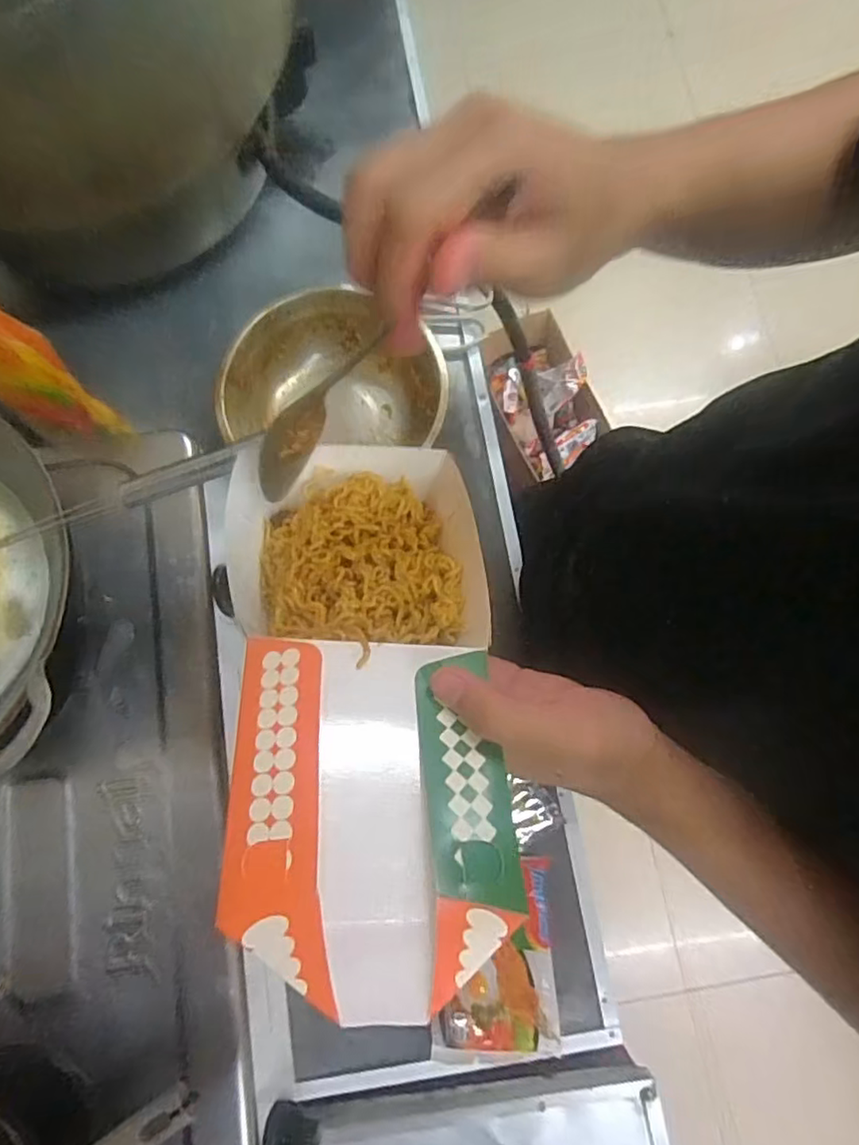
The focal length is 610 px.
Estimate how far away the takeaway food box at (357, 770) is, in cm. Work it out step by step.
Edge pixels: (372, 448), (369, 1028)
Actual span: about 25.1 cm
Span in the image = sqrt((372 - 369)^2 + (1028 - 448)^2) = 580 px
Depth = focal length * actual span / span in the image = 610 * 25.1 / 580 = 26.4 cm
